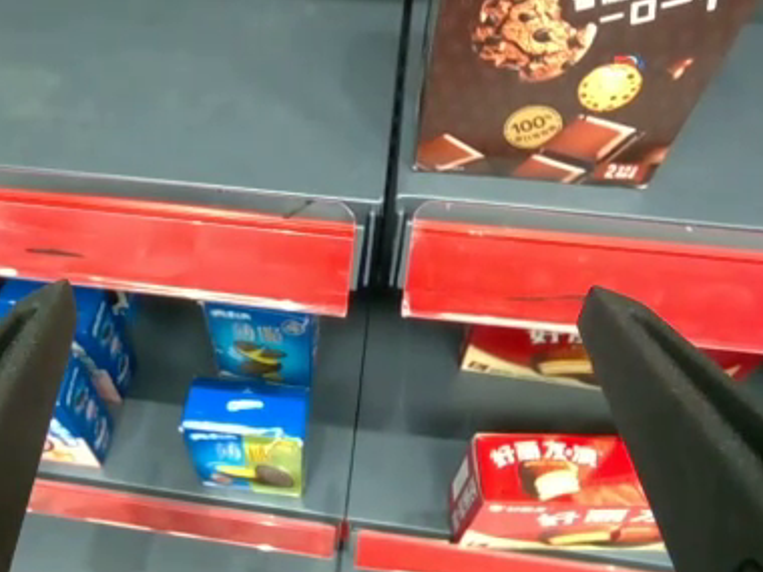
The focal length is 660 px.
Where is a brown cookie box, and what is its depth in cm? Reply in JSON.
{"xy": [671, 27], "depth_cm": 19.9}
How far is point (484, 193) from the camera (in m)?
0.258
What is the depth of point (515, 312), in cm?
26.6
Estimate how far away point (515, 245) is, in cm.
25.3
